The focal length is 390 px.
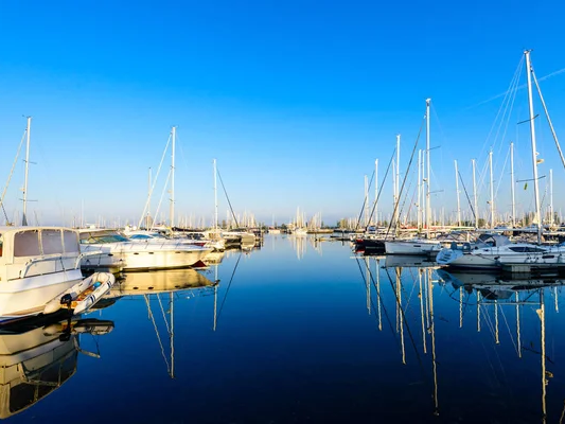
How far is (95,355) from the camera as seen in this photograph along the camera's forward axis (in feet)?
32.5

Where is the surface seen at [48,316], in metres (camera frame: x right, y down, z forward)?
(-7.84, 3.51, 13.36)

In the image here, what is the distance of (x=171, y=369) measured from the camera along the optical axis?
881 centimetres

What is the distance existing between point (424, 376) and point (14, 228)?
13396 mm

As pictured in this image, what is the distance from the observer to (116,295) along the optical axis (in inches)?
735

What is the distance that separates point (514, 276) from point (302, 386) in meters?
21.3

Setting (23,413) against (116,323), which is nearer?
(23,413)

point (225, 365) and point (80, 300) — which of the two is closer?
point (225, 365)

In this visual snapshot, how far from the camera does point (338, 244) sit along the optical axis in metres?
66.0

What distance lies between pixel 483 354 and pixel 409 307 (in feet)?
18.7

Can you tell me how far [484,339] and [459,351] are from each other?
1.54 m

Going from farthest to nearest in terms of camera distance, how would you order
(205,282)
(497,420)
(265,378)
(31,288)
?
(205,282) → (31,288) → (265,378) → (497,420)

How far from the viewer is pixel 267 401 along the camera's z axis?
706 cm

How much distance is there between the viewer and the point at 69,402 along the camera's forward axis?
284 inches

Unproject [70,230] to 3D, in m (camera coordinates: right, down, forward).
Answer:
(-8.62, 0.76, 16.20)

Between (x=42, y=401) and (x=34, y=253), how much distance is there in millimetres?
7806

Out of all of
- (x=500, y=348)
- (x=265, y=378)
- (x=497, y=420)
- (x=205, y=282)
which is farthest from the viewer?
(x=205, y=282)

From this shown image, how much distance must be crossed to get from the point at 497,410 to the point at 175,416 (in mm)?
5415

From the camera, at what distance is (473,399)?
6.96 metres

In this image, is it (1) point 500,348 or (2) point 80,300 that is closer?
(1) point 500,348

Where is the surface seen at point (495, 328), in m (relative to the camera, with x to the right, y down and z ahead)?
(6.61, 3.60, 11.90)

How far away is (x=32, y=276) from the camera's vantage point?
13015 mm

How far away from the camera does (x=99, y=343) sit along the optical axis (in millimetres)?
10954
